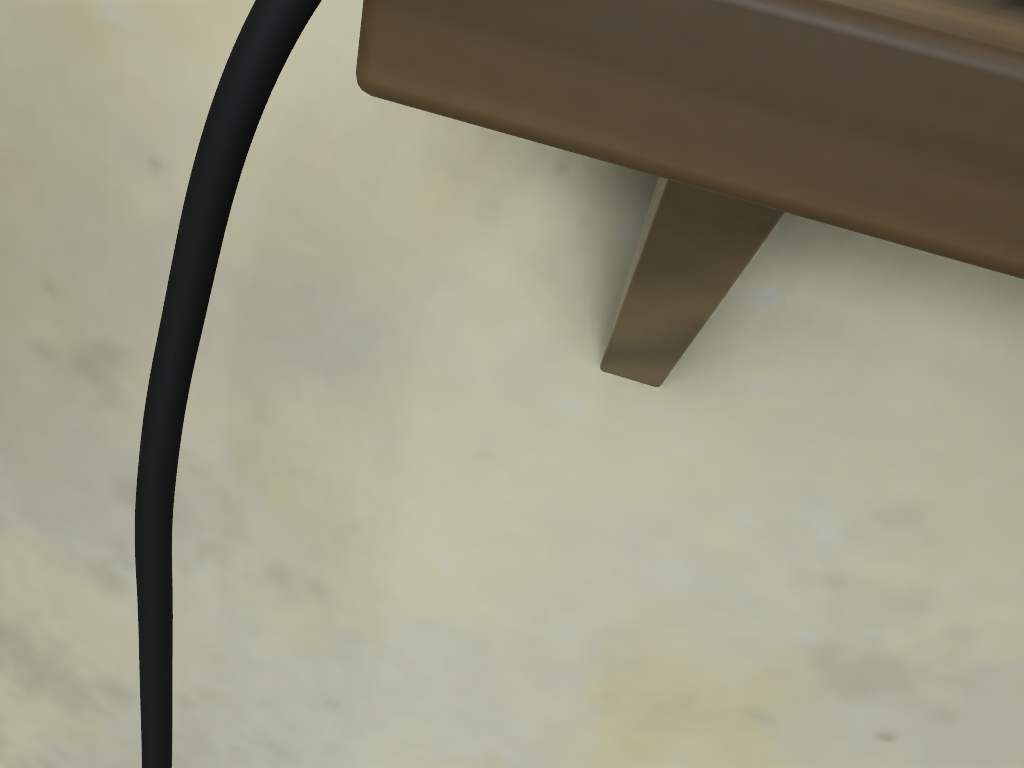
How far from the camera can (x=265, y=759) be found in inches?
13.78

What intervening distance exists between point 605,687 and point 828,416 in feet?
0.397

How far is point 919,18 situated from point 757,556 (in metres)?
0.189

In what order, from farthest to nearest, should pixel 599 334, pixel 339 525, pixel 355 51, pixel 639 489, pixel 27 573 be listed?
pixel 27 573, pixel 339 525, pixel 639 489, pixel 599 334, pixel 355 51

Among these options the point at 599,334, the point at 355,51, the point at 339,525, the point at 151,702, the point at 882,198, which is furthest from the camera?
the point at 339,525

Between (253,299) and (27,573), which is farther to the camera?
(27,573)

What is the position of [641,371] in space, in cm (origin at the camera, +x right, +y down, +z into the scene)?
(3.1, -0.3, 21.4)

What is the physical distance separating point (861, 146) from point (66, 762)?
421 millimetres

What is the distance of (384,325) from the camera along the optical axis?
0.233 m

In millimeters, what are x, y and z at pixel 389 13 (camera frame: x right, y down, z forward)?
(-11, -33, 80)

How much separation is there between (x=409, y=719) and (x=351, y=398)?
0.438 feet

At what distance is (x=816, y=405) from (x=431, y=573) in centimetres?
12.7

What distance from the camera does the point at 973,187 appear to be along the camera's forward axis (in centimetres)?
7.7

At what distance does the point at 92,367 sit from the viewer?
26.4 cm

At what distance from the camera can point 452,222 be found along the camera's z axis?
0.702ft

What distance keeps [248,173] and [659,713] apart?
0.667 ft

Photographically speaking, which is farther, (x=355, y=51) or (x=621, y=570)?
(x=621, y=570)

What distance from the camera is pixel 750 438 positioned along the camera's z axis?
0.226m

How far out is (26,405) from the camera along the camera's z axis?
278mm

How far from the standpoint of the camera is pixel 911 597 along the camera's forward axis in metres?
0.241

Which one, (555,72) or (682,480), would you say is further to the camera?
(682,480)

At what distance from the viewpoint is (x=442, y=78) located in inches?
3.23

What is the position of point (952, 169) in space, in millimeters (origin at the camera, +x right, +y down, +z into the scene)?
(37, -18, 76)
